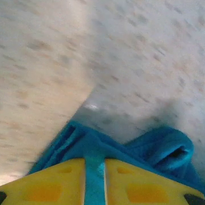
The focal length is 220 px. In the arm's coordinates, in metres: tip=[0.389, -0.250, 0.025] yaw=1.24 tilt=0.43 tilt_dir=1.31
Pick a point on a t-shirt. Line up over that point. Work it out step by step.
T-shirt: pixel (160, 149)
Going straight down, the gripper lands at: (91, 165)
Gap right in the picture: about 0.038 m
Gap up in the picture: about -0.005 m (measured parallel to the ground, though from here the point appears above the landing spot)
Picture right, in the arm's axes = (cos(yaw), sin(yaw)) = (cos(1.24), sin(1.24)) = (0.325, 0.946)
Picture up, in the arm's axes = (-sin(yaw), cos(yaw)) = (-0.946, 0.325)
Move = gap right * picture right + gap up * picture up = 0.038 * (0.325, 0.946) + (-0.005) * (-0.946, 0.325) = (0.017, 0.034) m
Goal = tip + move = (0.389, -0.250) + (0.017, 0.034) = (0.406, -0.216) m
Distance to move = sqrt(0.017^2 + 0.034^2) = 0.038 m
Lined up before the move (within 0.02 m)? 0.038 >= 0.02, so no
